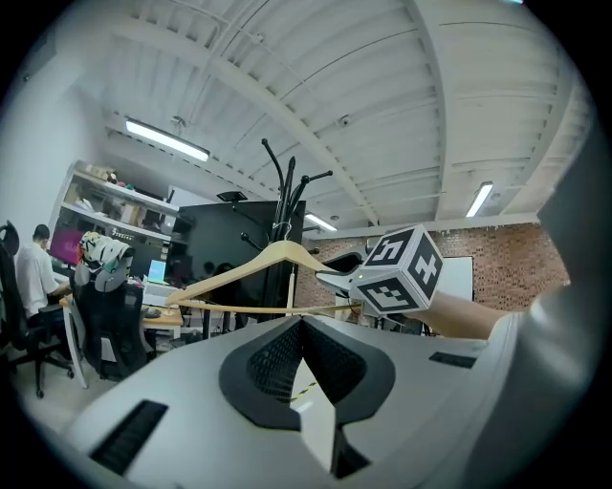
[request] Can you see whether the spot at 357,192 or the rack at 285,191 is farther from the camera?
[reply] The more distant is the spot at 357,192.
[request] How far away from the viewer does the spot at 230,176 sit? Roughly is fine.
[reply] 2.4 meters or so.
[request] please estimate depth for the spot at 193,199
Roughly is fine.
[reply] Depth: 2.8 meters.
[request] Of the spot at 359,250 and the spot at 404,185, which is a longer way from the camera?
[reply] The spot at 404,185.
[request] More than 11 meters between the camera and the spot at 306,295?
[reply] no
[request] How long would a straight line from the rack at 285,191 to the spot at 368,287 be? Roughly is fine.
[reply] Close to 0.4 meters.
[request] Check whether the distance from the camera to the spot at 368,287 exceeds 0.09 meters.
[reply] yes
